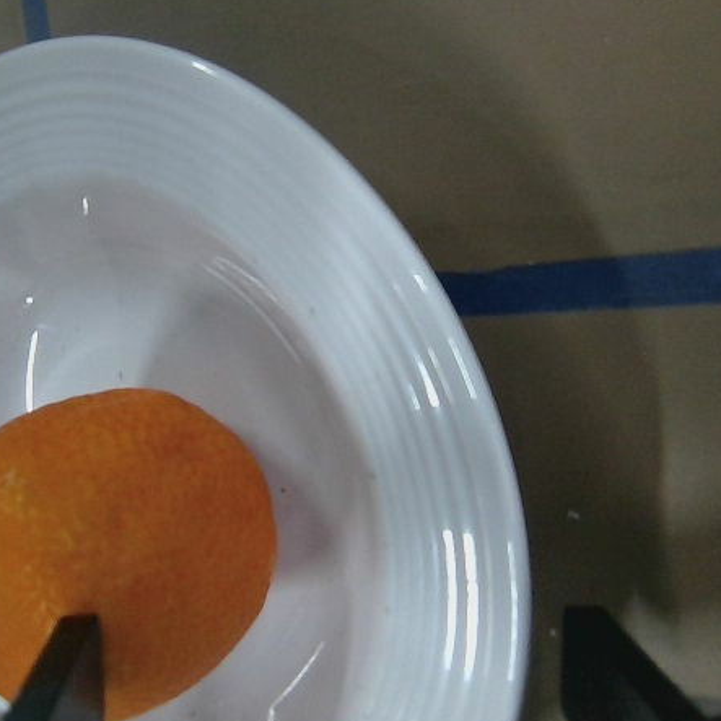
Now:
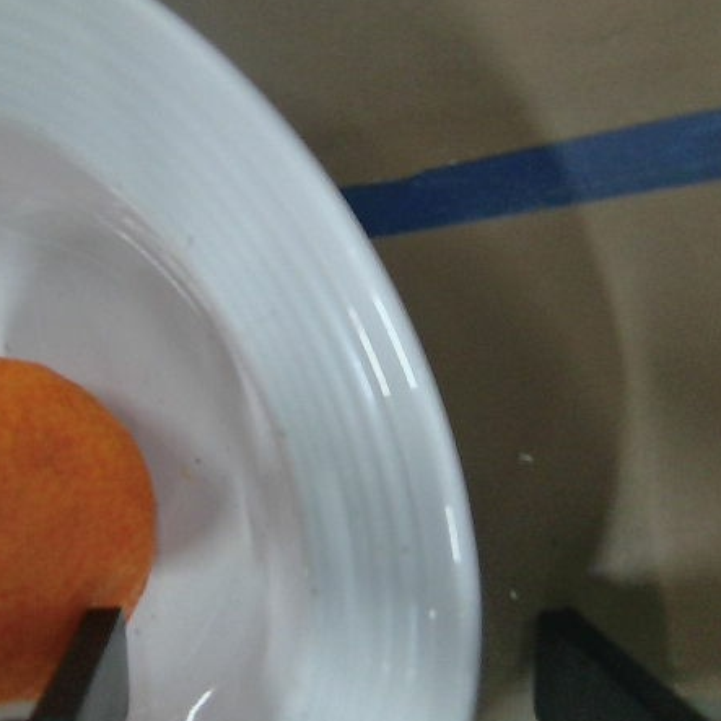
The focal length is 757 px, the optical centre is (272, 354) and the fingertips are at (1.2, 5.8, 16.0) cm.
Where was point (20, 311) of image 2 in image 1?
[137, 347]
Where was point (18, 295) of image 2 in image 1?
[137, 333]
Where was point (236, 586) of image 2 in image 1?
[319, 601]
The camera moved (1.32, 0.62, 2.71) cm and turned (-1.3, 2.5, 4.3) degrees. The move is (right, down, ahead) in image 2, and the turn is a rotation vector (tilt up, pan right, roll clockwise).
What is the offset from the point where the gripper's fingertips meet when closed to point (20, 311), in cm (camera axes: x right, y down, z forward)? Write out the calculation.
In image 1: (137, 347)
Lens distortion: small
Corrected for the turn = (137, 347) rotated by (1.3, -2.5, -4.3) degrees = (102, 341)
Disparity in x = 102 - 20 = 82 px
Pixels from centre = 102 - 272 = -170 px
Depth = (focal length × move right - pixels from centre × move ahead) / disparity = (757 × 1.32 - (-170) × 2.71) / 82 = (999.24 - (-460.7)) / 82 = 1459.94 / 82 = 17.8 cm
Right of the camera = (x - centre x) × depth / focal length = (20 - 272) × 17.8 / 757 = -5.9 cm
Down from the camera = (y - centre y) × depth / focal length = (311 - 354) × 17.8 / 757 = -1.0 cm
Offset = (right, down, depth) - fingertips = (-5.9, -1.0, 17.8) - (1.2, 5.8, 16.0) = (-7.1, -6.8, 1.8) cm
Would the fingertips close on that exact spot? no
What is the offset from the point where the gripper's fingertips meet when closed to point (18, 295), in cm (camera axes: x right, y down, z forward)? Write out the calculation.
In image 1: (137, 333)
Lens distortion: small
Corrected for the turn = (137, 333) rotated by (1.3, -2.5, -4.3) degrees = (101, 327)
Disparity in x = 101 - 18 = 83 px
Pixels from centre = 101 - 272 = -171 px
Depth = (focal length × move right - pixels from centre × move ahead) / disparity = (757 × 1.32 - (-171) × 2.71) / 83 = (999.24 - (-463.41)) / 83 = 1462.65 / 83 = 17.6 cm
Right of the camera = (x - centre x) × depth / focal length = (18 - 272) × 17.6 / 757 = -5.9 cm
Down from the camera = (y - centre y) × depth / focal length = (295 - 354) × 17.6 / 757 = -1.4 cm
Offset = (right, down, depth) - fingertips = (-5.9, -1.4, 17.6) - (1.2, 5.8, 16.0) = (-7.1, -7.2, 1.6) cm
Would the fingertips close on that exact spot? no
